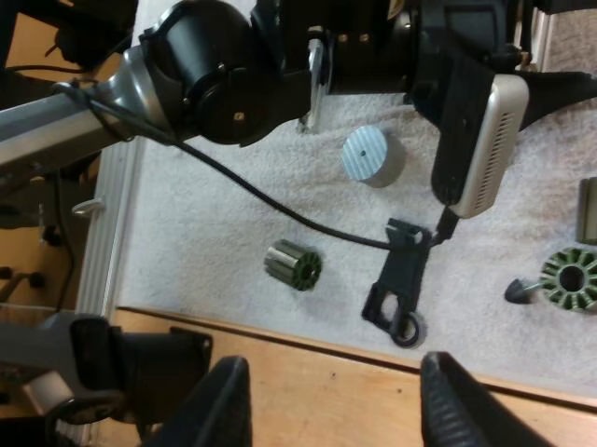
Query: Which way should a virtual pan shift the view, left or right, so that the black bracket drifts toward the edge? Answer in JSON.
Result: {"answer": "left"}
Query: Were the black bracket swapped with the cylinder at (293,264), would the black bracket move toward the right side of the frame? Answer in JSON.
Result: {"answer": "no"}
